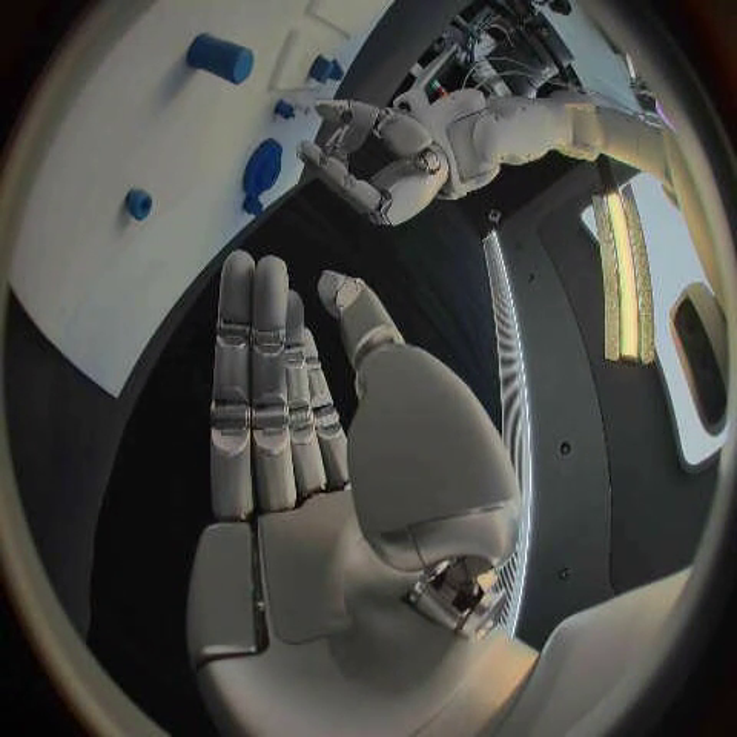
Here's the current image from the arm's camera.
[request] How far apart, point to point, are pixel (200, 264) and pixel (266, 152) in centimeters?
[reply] That's roughly 12.4 centimeters.
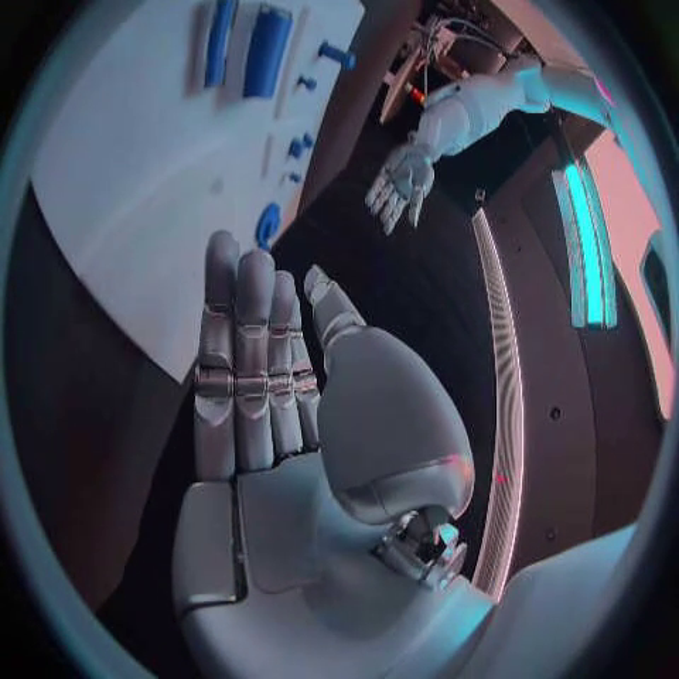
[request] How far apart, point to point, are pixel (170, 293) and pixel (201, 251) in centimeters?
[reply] That's roughly 4.9 centimeters.
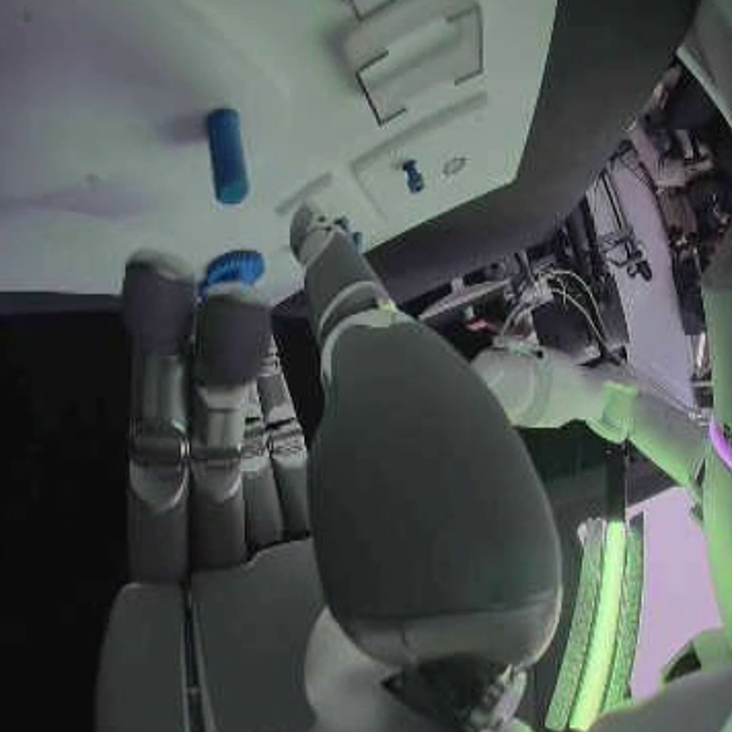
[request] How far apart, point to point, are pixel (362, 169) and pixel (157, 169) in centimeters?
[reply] That's roughly 14.7 centimeters.
